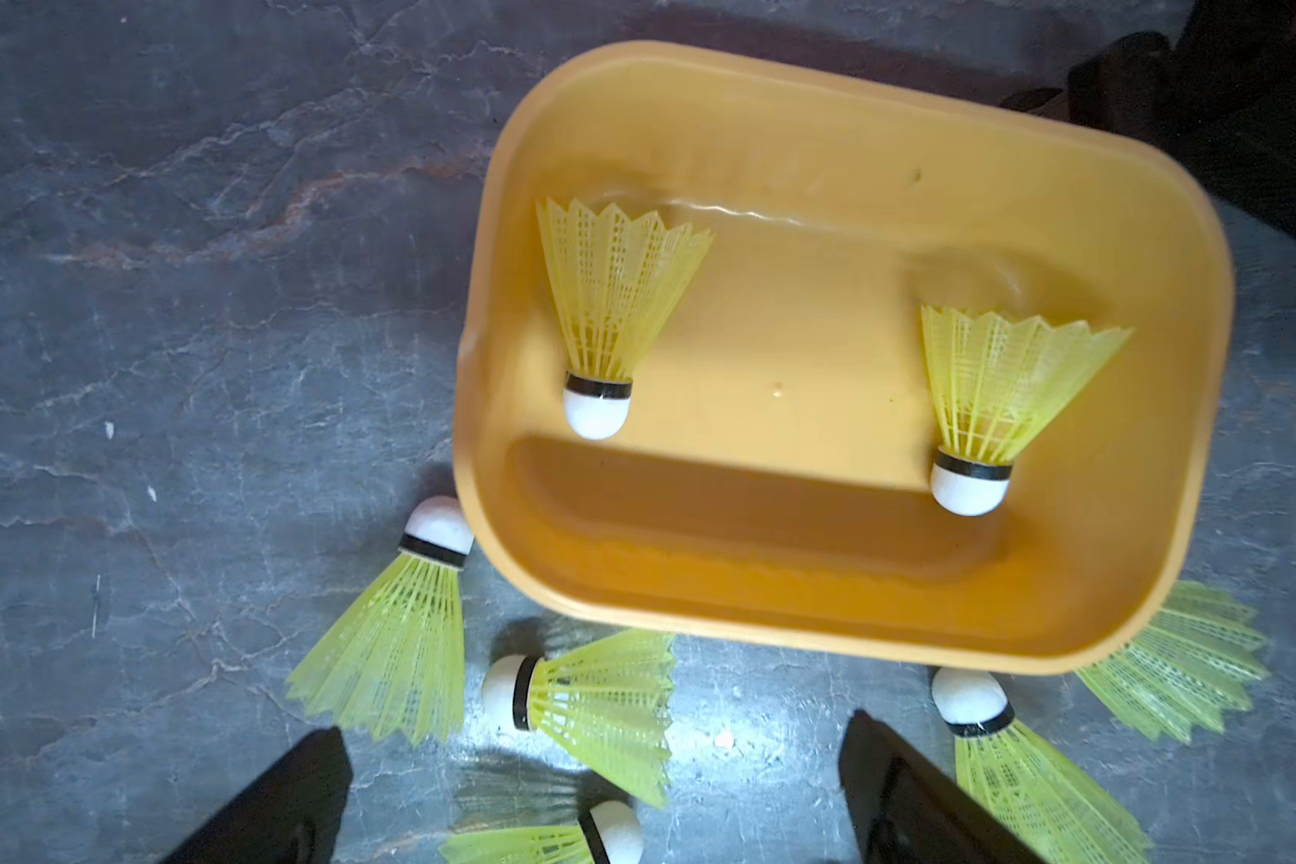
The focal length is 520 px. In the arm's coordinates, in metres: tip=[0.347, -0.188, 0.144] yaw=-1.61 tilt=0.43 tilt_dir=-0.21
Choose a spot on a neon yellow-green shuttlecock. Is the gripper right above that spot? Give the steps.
Neon yellow-green shuttlecock: pixel (594, 696)
Going straight down, the gripper lands at: (580, 620)
Error right in the picture ~ 0.006 m
Error up in the picture ~ -0.036 m
Picture right, in the arm's axes = (cos(yaw), sin(yaw)) = (cos(-1.61), sin(-1.61)) = (-0.039, -0.999)
Picture up, in the arm's axes = (-sin(yaw), cos(yaw)) = (0.999, -0.039)
Move = error right * picture right + error up * picture up = 0.006 * (-0.039, -0.999) + (-0.036) * (0.999, -0.039) = (-0.036, -0.005) m
New position = tip + move = (0.347, -0.188) + (-0.036, -0.005) = (0.311, -0.193) m
Distance to move = sqrt((-0.036)**2 + (-0.005)**2) = 0.036 m
Lined up (within 0.02 m)? 0.036 >= 0.02, so no
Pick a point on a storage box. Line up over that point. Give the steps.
Storage box: pixel (753, 520)
Going straight down, the gripper lands at: (580, 620)
Error right in the picture ~ 0.078 m
Error up in the picture ~ 0.018 m
Picture right, in the arm's axes = (cos(yaw), sin(yaw)) = (cos(-1.61), sin(-1.61)) = (-0.039, -0.999)
Picture up, in the arm's axes = (-sin(yaw), cos(yaw)) = (0.999, -0.039)
Move = error right * picture right + error up * picture up = 0.078 * (-0.039, -0.999) + 0.018 * (0.999, -0.039) = (0.015, -0.079) m
New position = tip + move = (0.347, -0.188) + (0.015, -0.079) = (0.362, -0.267) m
Distance to move = sqrt(0.015**2 + (-0.079)**2) = 0.080 m
Already lined up (within 0.02 m)? 0.080 >= 0.02, so no
